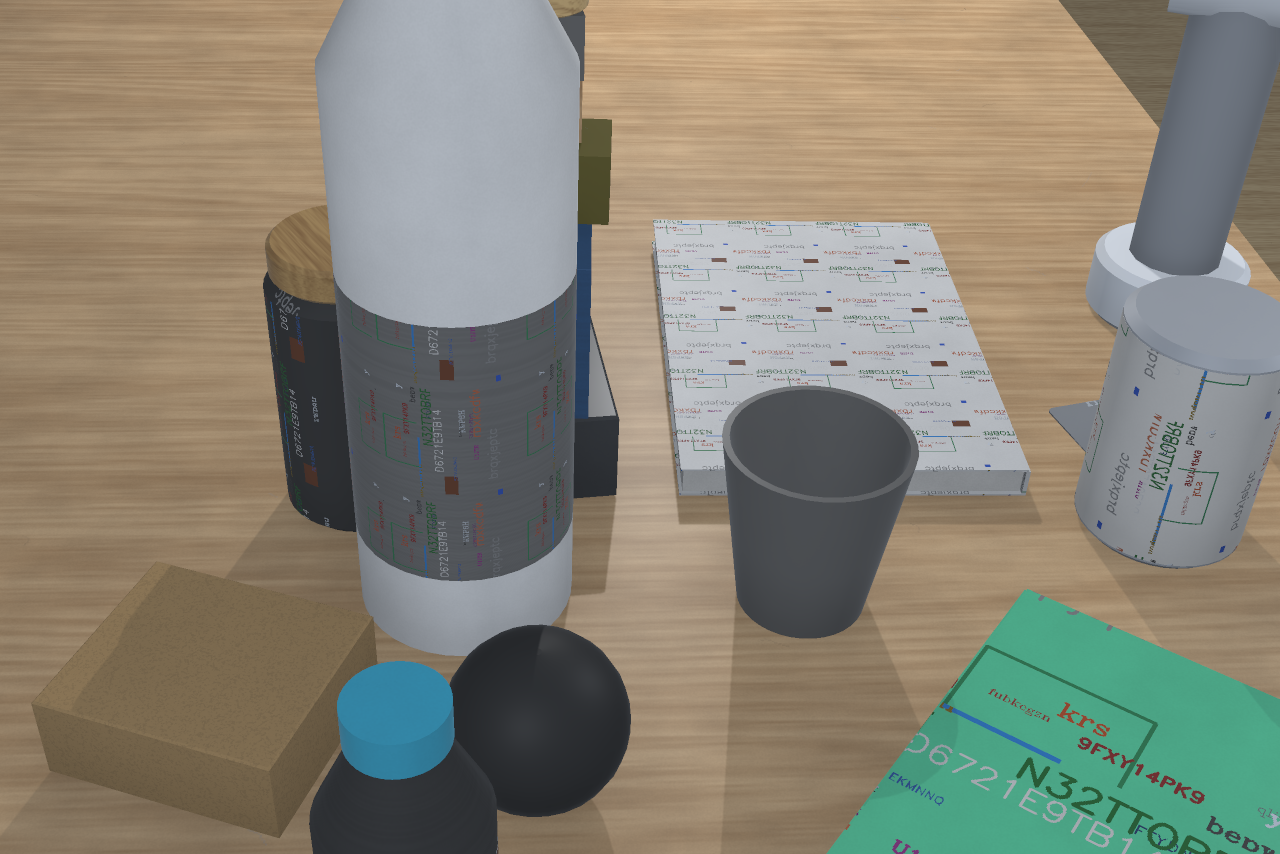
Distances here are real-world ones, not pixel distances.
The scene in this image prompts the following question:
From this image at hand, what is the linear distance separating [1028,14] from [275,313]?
31.60 inches

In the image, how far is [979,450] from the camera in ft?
2.35

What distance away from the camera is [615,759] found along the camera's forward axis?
0.53m

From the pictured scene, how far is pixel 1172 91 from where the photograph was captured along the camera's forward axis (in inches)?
30.68

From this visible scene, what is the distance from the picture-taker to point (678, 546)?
67.5cm

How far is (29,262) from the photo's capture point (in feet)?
2.79

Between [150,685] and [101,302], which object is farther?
[101,302]

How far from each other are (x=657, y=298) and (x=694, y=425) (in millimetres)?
140

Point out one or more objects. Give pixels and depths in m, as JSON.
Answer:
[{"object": "can", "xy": [1183, 422], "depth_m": 0.628}, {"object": "ball", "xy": [541, 718], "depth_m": 0.511}]

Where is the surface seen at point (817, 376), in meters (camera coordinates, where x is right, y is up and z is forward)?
(0.088, 0.025, 0.760)

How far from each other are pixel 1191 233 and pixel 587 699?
1.502 feet

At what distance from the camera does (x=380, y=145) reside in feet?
1.60

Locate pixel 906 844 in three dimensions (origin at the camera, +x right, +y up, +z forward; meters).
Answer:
(0.089, -0.139, 0.512)

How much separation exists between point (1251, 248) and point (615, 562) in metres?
0.48

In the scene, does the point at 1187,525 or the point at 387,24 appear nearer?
the point at 387,24

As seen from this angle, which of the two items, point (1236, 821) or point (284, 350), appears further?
point (284, 350)

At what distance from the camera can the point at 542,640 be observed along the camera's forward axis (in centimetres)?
53.0

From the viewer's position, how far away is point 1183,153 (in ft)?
2.56
